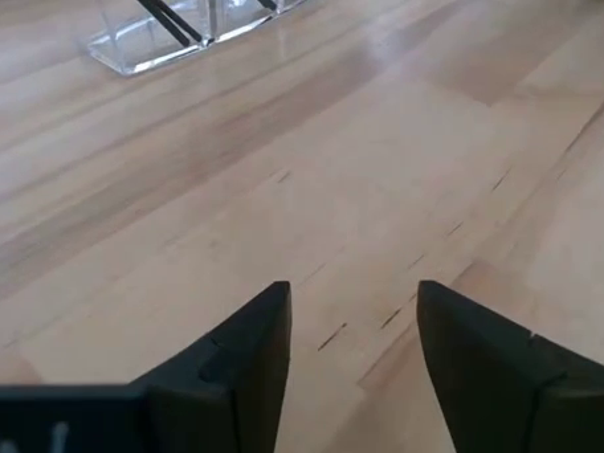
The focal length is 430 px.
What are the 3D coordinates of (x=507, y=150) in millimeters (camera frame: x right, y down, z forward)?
(103, -38, 211)

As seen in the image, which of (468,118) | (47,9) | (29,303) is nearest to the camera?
(29,303)

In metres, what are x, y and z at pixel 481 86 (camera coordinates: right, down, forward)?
(0.106, -0.083, 0.249)

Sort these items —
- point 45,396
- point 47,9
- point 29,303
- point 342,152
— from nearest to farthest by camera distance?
point 45,396 → point 29,303 → point 342,152 → point 47,9

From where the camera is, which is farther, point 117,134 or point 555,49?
point 555,49

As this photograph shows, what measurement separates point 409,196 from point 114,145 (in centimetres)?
14.0

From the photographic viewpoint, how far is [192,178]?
19.3 cm

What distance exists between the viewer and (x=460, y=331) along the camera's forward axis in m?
0.08

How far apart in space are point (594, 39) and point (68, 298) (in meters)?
0.36

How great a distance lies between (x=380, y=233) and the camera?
17.3 cm

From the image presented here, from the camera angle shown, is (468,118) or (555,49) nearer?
(468,118)

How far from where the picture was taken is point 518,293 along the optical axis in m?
0.15

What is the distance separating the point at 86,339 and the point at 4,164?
0.348 feet

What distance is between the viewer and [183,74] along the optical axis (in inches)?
9.84

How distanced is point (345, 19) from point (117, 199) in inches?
8.37

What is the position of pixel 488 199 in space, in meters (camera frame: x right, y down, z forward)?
(0.083, -0.012, 0.187)

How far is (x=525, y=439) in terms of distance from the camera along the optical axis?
0.06m

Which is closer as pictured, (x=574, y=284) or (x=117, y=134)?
(x=574, y=284)

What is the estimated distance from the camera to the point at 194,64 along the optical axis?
0.847 ft

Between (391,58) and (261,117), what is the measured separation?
102mm

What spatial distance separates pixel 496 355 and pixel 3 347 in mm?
146

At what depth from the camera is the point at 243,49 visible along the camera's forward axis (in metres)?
0.27

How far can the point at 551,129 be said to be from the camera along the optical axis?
22.3cm
